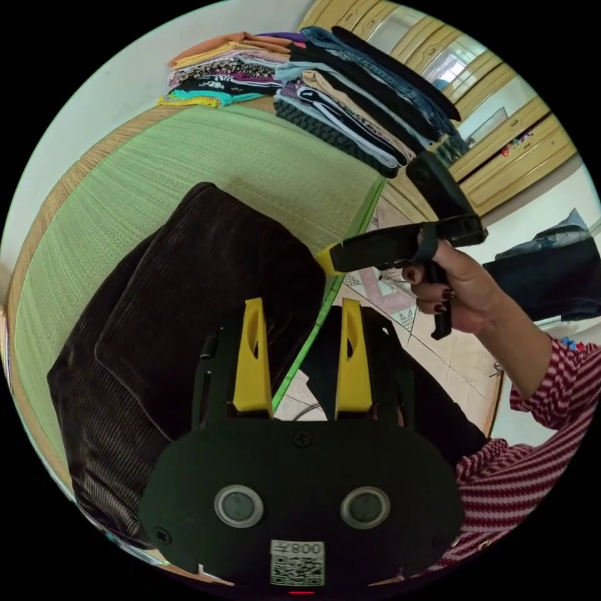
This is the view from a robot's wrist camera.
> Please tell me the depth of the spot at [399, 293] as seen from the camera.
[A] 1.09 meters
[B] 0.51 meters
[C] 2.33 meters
[A]
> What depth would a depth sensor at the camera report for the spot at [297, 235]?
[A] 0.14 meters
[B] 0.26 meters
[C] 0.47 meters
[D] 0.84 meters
[B]
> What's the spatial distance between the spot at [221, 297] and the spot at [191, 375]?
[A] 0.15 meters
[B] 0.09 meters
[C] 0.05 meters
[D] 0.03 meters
[B]
